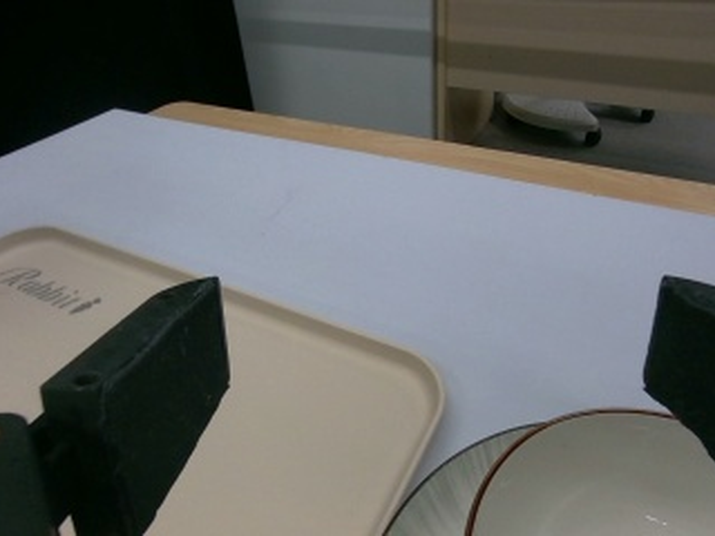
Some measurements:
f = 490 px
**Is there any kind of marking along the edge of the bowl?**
Yes, a thin reddish-brown line runs around its rim.

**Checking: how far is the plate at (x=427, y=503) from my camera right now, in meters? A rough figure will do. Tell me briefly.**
That's 0.18 m.

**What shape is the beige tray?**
Rectangular with rounded corners

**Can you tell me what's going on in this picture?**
Two dark gripper fingers reach over a white-topped table that holds a beige tray and a bowl sitting by a plate, with part of a wheeled chair visible in the background.

